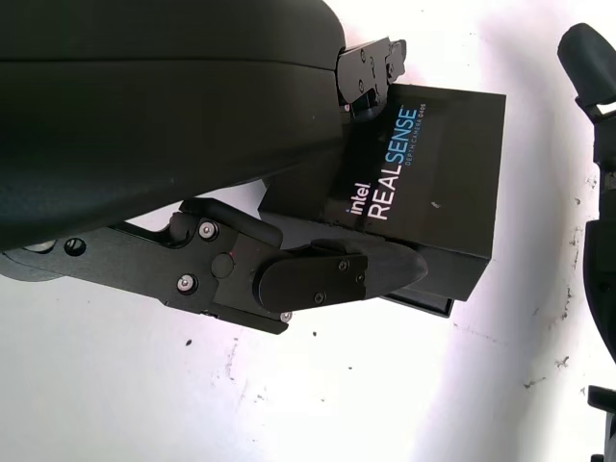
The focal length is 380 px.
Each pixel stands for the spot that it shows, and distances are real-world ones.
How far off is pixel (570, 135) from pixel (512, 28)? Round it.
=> ~8 cm
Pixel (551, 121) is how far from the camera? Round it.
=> ~25 cm
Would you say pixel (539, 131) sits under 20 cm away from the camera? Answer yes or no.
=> no
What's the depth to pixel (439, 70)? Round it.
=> ~24 cm
